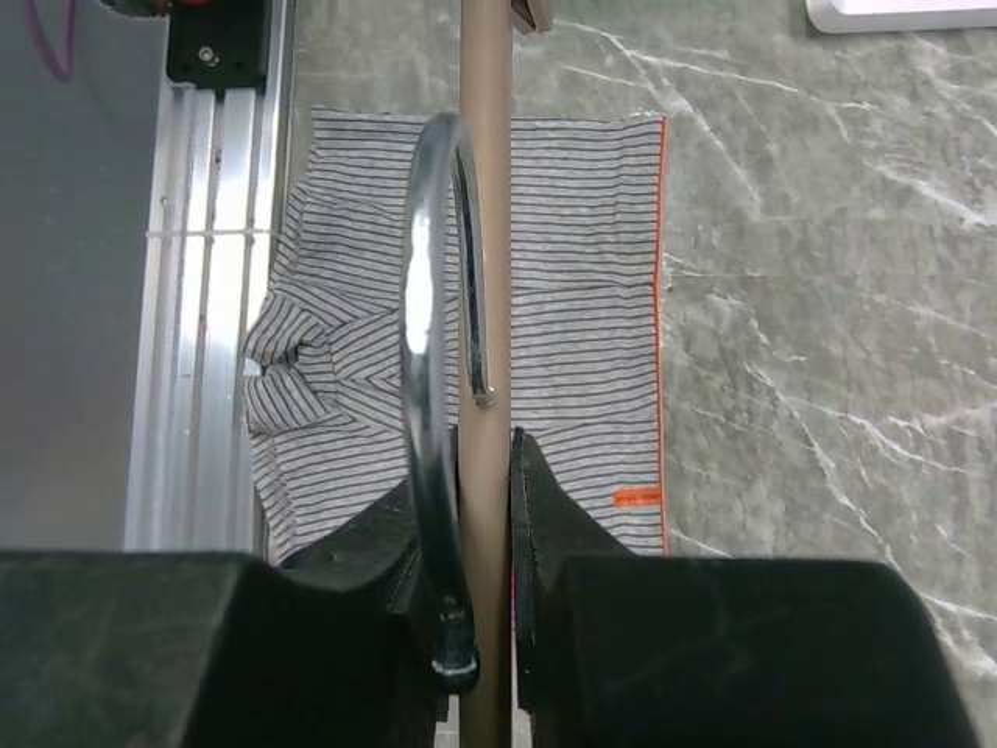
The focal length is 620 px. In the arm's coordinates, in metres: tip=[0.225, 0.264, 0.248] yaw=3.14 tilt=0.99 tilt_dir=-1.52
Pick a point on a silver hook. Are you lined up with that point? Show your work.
Silver hook: at (444, 155)
Spot straight below the gripper: (488, 447)
Error right in the image: about 0.004 m
Error up in the image: about 0.037 m
Image right, in the arm's axes = (cos(yaw), sin(yaw)) = (cos(3.14), sin(3.14)) = (-1.000, 0.002)
Image up, in the arm's axes = (-sin(yaw), cos(yaw)) = (-0.002, -1.000)
Move = error right * image right + error up * image up = 0.004 * (-1.000, 0.002) + 0.037 * (-0.002, -1.000) = (-0.004, -0.037) m
Target = tip + move = (0.225, 0.264) + (-0.004, -0.037) = (0.221, 0.227) m
Length of the move = sqrt((-0.004)^2 + (-0.037)^2) = 0.037 m
Lined up (within 0.02 m)? 0.037 >= 0.02, so no
